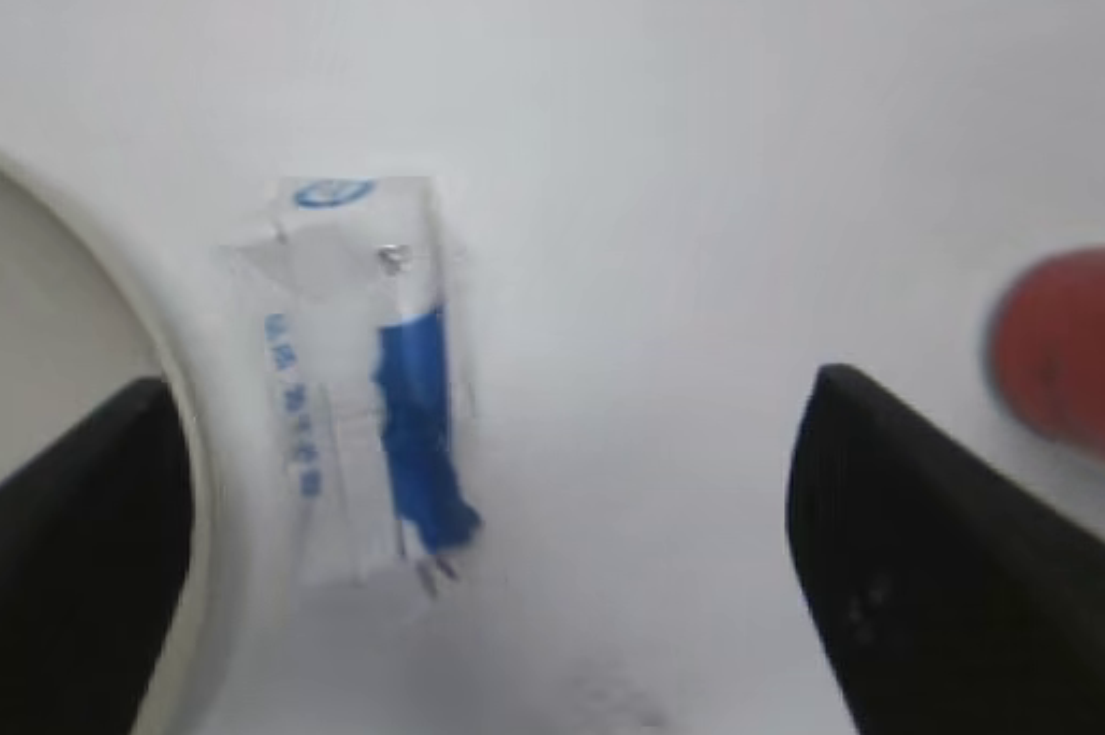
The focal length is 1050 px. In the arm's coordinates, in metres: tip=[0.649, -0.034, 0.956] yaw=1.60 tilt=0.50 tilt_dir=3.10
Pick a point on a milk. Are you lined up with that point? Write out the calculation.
Milk: at (362, 385)
Going straight down, the gripper lands at: (465, 374)
Gap right in the picture ≈ -0.028 m
Gap up in the picture ≈ -0.002 m
Picture right, in the arm's axes = (cos(yaw), sin(yaw)) = (cos(1.60), sin(1.60)) = (-0.029, 1.000)
Picture up, in the arm's axes = (-sin(yaw), cos(yaw)) = (-1.000, -0.029)
Move = gap right × picture right + gap up × picture up = -0.028 × (-0.029, 1.000) + (-0.002) × (-1.000, -0.029) = (0.003, -0.028) m
Target = tip + move = (0.649, -0.034) + (0.003, -0.028) = (0.652, -0.062) m
Length of the move = √(0.003² + (-0.028)²) = 0.028 m
Lined up (within 0.02 m)? 0.028 ≥ 0.02, so no
